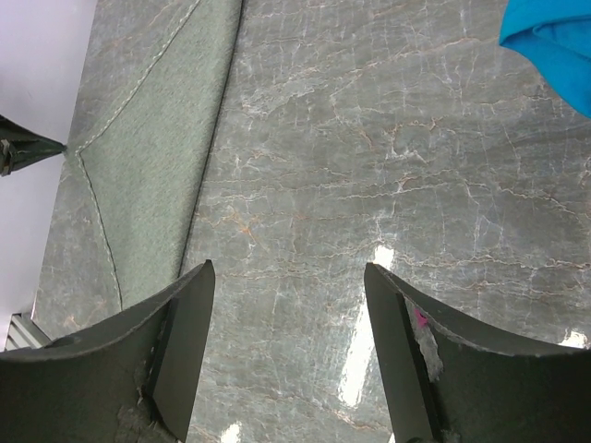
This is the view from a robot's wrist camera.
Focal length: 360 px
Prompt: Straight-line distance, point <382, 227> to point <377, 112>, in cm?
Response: I get 10.5 centimeters.

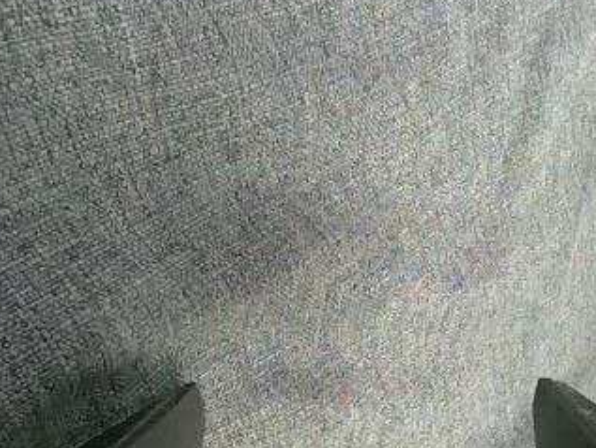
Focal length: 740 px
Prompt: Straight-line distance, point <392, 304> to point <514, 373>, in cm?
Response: I get 9.3 centimeters.

